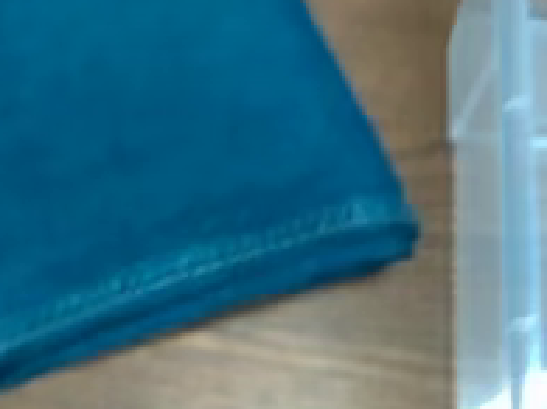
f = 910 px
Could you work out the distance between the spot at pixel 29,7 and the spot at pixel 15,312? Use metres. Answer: 0.14 metres
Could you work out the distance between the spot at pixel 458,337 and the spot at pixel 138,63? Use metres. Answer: 0.19 metres
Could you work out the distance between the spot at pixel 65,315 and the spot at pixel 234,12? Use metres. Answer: 0.16 metres
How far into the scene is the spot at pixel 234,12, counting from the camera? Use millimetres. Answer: 418 millimetres
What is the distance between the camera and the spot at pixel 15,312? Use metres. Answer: 0.35 metres
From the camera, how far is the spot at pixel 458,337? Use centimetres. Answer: 41 centimetres
